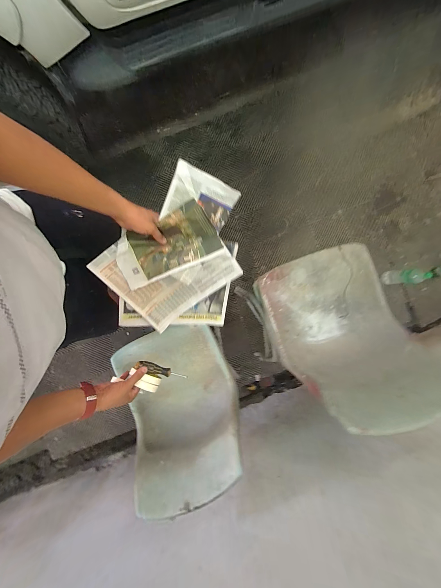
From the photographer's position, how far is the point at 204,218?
55.0 cm

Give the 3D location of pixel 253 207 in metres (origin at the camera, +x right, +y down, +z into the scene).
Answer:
(0.212, -0.547, 1.407)

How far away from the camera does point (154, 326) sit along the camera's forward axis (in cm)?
66.6

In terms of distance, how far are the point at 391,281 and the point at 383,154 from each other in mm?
791

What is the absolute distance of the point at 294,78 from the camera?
1.268 m

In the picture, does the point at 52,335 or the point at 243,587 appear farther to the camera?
the point at 243,587

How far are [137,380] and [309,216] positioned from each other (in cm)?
134.3

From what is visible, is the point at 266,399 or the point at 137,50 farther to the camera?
the point at 266,399

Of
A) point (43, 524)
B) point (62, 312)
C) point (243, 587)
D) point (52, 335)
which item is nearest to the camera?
point (52, 335)

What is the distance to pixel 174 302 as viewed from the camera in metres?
0.673

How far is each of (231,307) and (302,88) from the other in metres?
1.360

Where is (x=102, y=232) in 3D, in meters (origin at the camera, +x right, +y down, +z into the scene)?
(-0.343, -0.179, 0.644)

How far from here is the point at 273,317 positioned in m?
0.875

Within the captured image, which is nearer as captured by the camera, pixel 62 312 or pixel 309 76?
pixel 62 312

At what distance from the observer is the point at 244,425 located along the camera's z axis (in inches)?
48.43

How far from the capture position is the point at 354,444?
830 millimetres

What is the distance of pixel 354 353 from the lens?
2.766 feet

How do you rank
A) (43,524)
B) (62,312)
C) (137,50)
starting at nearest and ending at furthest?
(62,312)
(137,50)
(43,524)

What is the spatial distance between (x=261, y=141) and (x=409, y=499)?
1697 millimetres

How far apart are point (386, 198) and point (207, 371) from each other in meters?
1.501

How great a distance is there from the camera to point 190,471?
760 mm

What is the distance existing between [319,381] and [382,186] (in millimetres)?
1359

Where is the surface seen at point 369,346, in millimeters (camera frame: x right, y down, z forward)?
(562, 197, 838)
